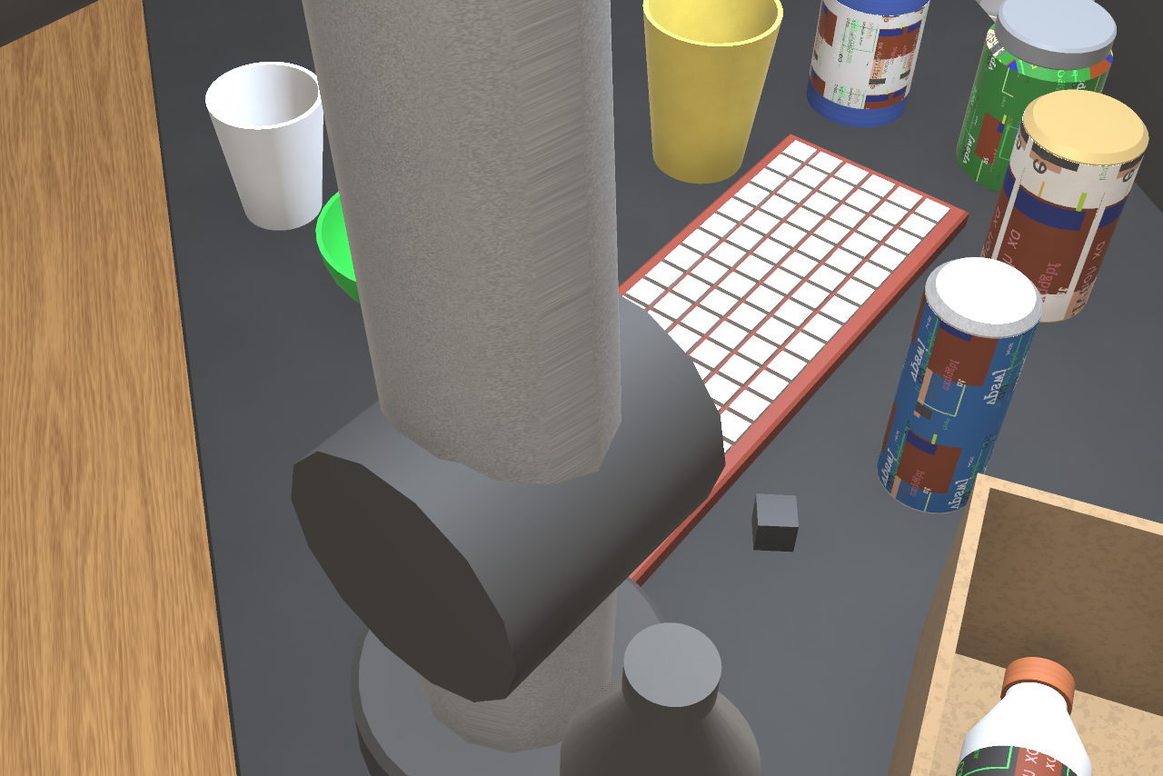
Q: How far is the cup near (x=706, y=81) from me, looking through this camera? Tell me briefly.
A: Depth: 83 centimetres.
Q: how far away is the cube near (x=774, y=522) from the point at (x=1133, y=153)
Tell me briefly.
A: I'd say 28 centimetres.
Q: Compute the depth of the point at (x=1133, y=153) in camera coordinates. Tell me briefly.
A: It's roughly 73 centimetres from the lens.
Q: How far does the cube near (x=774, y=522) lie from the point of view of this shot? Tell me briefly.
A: Approximately 69 centimetres.
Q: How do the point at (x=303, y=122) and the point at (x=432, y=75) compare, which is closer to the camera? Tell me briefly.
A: The point at (x=432, y=75) is the nearer one.
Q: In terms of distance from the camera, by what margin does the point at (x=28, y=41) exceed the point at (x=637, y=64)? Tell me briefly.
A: 168 centimetres behind.
